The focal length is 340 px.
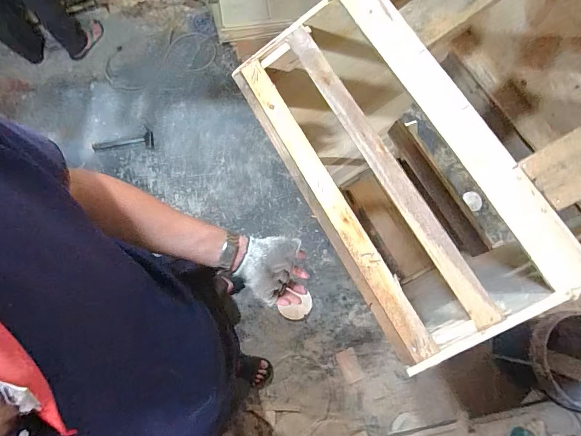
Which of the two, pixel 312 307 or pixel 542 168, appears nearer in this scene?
pixel 542 168

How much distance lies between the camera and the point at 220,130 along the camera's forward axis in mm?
1584

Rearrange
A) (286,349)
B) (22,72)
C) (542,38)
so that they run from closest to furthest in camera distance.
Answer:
(542,38) → (286,349) → (22,72)

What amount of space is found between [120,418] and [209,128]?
1.459 meters

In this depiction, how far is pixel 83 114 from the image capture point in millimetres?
1593

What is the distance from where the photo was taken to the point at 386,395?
1.274 m

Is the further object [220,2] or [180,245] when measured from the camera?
[220,2]

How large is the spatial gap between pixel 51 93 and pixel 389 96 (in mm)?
1592

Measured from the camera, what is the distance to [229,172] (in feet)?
4.945

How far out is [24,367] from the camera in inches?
6.56

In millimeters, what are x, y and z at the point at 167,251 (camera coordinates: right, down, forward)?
(-166, 45, 462)

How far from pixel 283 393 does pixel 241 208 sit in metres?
0.742

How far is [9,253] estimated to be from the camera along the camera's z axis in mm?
202

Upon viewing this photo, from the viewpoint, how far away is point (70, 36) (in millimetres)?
1650

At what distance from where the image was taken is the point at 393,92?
863 millimetres

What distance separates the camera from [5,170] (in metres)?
0.229

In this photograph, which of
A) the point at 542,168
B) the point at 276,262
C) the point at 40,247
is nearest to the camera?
the point at 40,247

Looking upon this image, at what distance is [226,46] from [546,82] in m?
1.401

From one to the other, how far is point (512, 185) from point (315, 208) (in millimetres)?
246

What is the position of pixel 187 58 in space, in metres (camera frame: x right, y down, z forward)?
(-0.502, -0.773, 1.660)

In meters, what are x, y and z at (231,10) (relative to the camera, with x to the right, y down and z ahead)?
(-0.279, -0.976, 1.606)

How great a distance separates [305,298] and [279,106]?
0.984m

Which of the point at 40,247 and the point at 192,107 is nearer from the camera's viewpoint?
the point at 40,247
